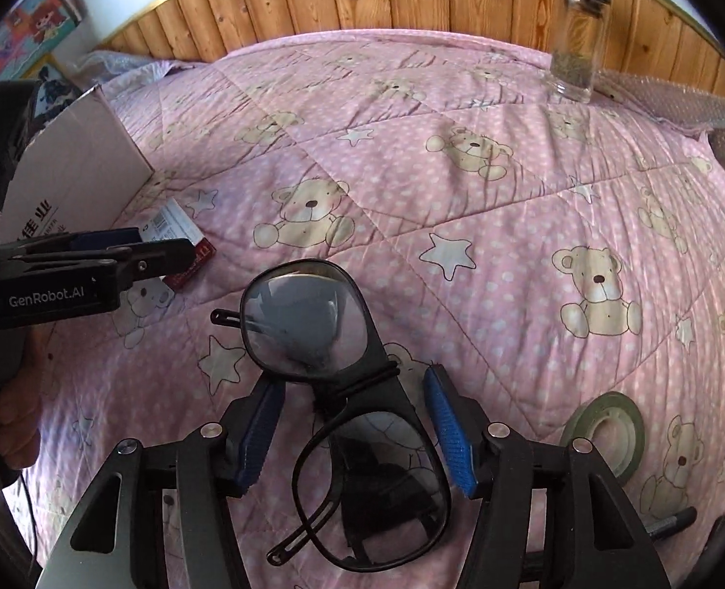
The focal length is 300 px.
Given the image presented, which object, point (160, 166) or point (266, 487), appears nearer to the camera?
point (266, 487)

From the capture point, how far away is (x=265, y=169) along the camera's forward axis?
202 millimetres

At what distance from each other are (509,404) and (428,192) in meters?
0.12

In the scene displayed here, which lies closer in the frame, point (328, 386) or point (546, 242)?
point (328, 386)

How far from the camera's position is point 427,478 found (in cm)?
10.0

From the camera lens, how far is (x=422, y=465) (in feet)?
0.34

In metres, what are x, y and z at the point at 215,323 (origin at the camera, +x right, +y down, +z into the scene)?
(-0.073, 0.015, 0.138)

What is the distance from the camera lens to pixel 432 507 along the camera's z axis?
0.09 meters

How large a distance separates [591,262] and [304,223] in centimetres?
17.1

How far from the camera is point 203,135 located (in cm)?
25.5

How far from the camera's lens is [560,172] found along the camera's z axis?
17.2cm

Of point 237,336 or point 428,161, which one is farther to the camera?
point 428,161

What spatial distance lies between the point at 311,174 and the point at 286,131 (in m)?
0.07

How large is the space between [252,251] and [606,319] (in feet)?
0.66

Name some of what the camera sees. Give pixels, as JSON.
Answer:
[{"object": "tape roll", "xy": [605, 429]}, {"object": "black marker", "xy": [668, 520]}]

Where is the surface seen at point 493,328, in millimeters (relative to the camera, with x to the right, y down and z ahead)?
(60, 16, 127)

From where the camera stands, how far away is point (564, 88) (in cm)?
24.2

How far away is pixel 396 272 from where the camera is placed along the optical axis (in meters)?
0.15
